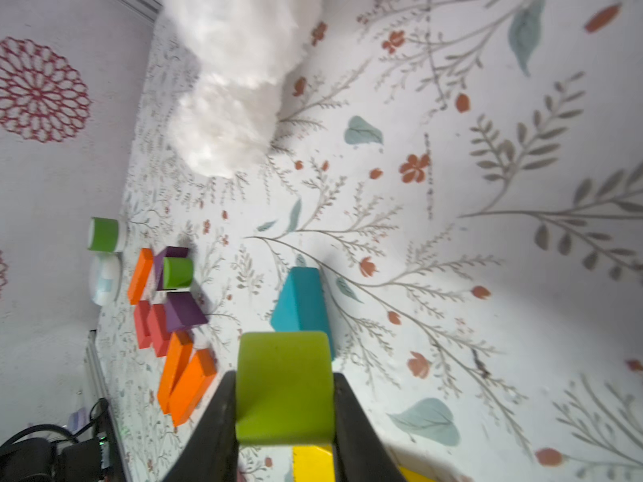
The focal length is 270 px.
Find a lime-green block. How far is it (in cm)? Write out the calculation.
Location: (284, 387)
Opposite edges: (235, 389), (333, 387)
Span in pixels = sqrt((333 - 235)^2 + (389 - 387)^2) = 98 px
Real span ≈ 3.0 cm
Distance = focal length * real span / span in pixels = 270 * 3.0 / 98 = 8.3 cm
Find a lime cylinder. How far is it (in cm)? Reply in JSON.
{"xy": [177, 266], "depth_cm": 32.2}
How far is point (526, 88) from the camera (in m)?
0.123
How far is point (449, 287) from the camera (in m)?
0.137
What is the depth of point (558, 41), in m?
0.117
